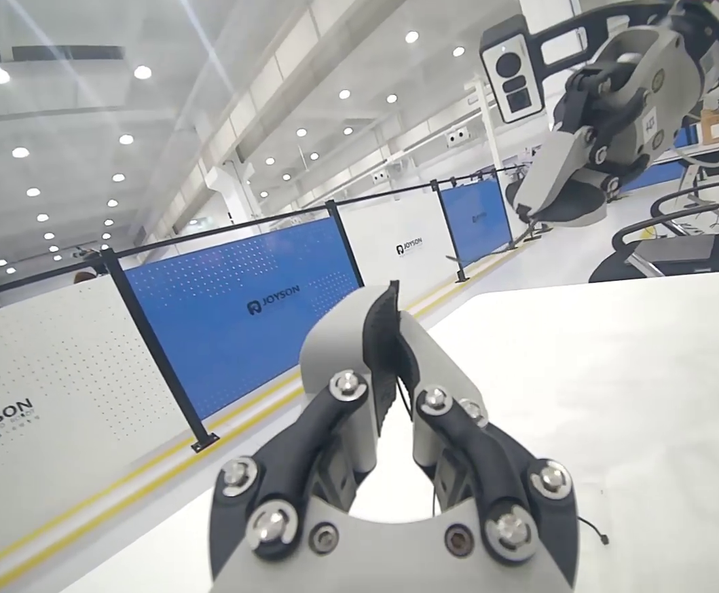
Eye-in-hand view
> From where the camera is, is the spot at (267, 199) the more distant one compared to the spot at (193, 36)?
yes
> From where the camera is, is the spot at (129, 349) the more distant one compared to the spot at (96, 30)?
no
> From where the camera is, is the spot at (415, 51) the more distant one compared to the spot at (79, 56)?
yes
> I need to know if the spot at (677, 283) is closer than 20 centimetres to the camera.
no
